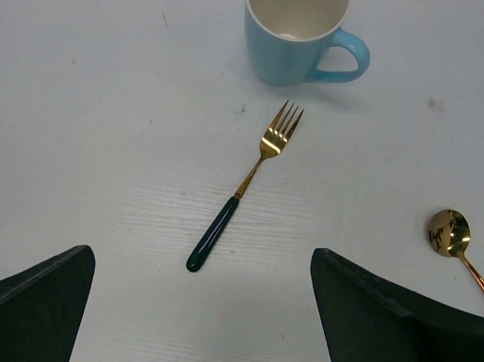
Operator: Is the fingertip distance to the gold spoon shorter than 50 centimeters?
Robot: Yes.
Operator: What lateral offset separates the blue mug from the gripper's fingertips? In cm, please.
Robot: Roughly 7.9 centimeters right for the blue mug.
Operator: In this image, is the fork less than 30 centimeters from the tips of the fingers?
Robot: Yes.
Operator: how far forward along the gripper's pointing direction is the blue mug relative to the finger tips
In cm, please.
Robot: 28.5 centimeters forward.
